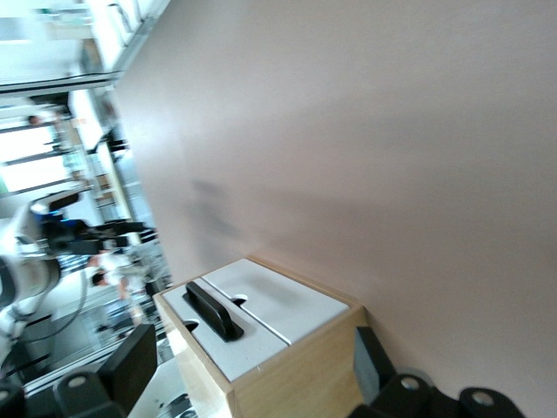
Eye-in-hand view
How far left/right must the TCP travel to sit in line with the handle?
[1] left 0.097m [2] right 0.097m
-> 1
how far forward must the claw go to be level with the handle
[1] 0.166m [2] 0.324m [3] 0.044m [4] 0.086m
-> 2
